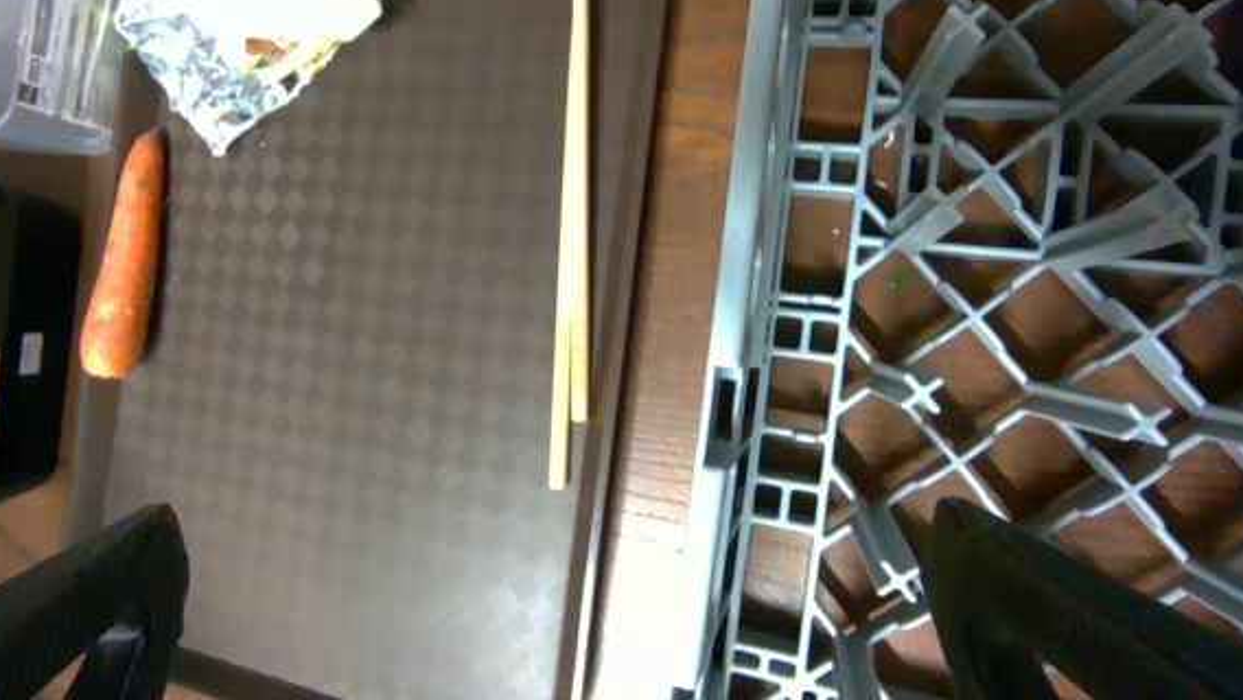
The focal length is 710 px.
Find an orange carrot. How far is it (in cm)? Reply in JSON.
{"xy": [119, 309], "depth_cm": 37.0}
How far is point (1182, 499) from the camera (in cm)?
25.2
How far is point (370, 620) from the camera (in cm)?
34.5
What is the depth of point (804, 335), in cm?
27.8
